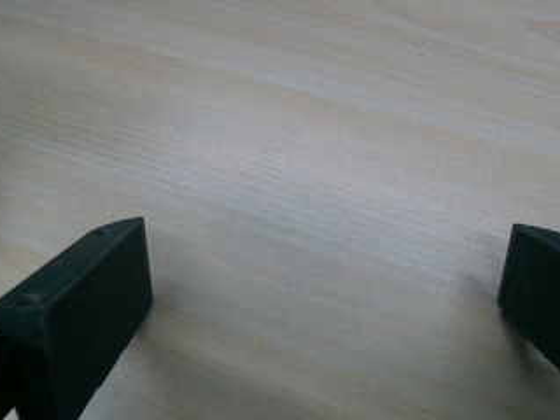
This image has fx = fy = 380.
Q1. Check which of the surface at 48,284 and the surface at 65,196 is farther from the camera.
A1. the surface at 65,196

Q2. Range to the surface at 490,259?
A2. 136 mm

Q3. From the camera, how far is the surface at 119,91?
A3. 177 mm

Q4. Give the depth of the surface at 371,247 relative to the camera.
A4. 138 mm

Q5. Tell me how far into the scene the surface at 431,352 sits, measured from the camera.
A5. 121 mm

